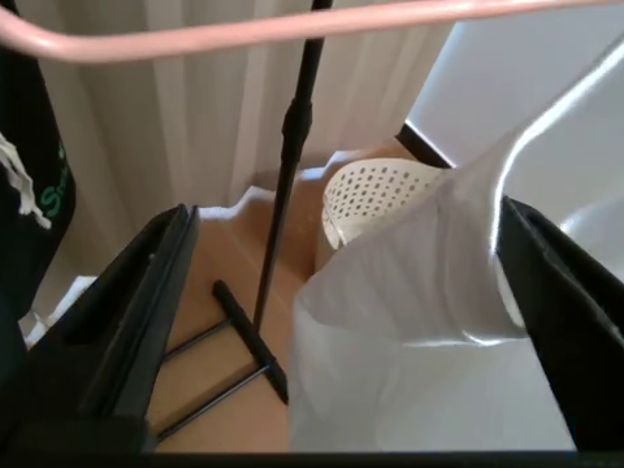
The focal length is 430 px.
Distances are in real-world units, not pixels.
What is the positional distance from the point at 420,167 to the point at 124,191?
789 millimetres

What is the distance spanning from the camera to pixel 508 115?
1.194 meters

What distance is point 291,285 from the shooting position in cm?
125.6

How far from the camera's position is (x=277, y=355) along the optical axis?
1.120m

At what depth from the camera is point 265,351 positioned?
1119mm

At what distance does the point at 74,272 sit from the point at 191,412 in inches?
19.67

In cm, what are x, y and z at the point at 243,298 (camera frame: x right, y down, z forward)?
(-19.9, 18.9, 123.1)

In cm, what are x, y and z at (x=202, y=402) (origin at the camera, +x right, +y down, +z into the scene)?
(-27.3, 42.0, 103.9)

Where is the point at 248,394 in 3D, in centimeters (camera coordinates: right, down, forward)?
(-16.0, 41.1, 106.8)

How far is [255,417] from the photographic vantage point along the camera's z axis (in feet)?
3.391

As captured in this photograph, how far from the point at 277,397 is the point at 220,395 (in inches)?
5.66

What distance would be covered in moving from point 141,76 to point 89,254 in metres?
0.567

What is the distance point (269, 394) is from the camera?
1074 mm

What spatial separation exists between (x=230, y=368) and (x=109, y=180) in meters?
0.557

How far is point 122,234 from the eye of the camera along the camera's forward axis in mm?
1115

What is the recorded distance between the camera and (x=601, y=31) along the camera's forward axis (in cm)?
87.4

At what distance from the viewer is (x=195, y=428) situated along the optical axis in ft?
3.288

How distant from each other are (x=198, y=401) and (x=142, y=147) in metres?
0.624
